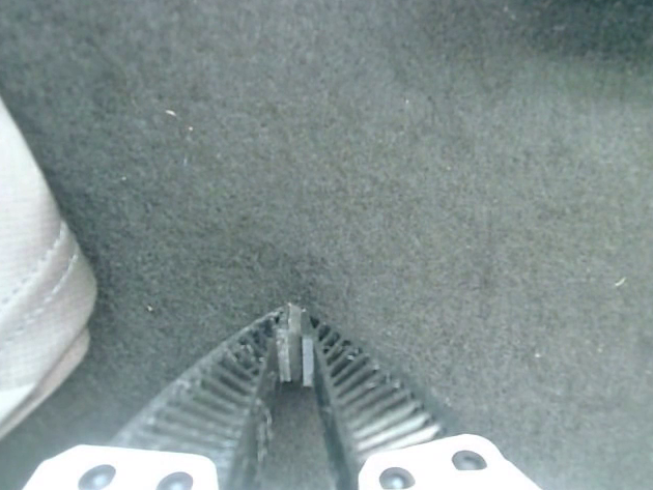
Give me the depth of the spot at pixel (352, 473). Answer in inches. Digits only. 3.0
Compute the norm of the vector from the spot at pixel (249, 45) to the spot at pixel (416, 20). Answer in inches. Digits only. 1.7
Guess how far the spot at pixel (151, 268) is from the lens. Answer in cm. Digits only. 12.4
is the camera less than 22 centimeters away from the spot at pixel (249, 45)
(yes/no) Yes.
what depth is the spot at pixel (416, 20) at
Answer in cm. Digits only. 12.3
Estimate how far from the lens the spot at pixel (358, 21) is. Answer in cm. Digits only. 12.3
